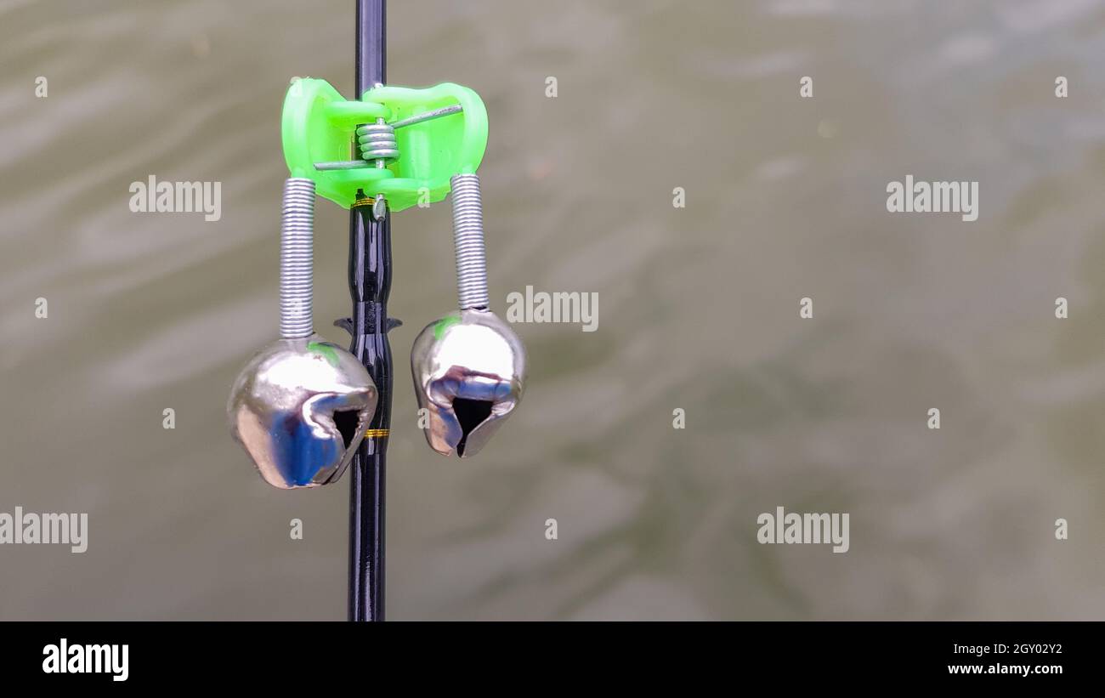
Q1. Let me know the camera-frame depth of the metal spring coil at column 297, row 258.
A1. The metal spring coil at column 297, row 258 has a depth from the camera of 13.6 centimeters.

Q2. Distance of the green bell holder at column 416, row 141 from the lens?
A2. Along the camera's viewing axis, the green bell holder at column 416, row 141 is 14.5 centimeters out.

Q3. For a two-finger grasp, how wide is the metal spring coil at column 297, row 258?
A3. The breadth of the metal spring coil at column 297, row 258 is about 0.4 centimeters.

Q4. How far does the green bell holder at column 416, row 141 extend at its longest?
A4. Measured end to end, the green bell holder at column 416, row 141 is approximately 2.9 centimeters.

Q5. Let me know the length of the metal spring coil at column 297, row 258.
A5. At its longest, the metal spring coil at column 297, row 258 measures roughly 2.2 centimeters.

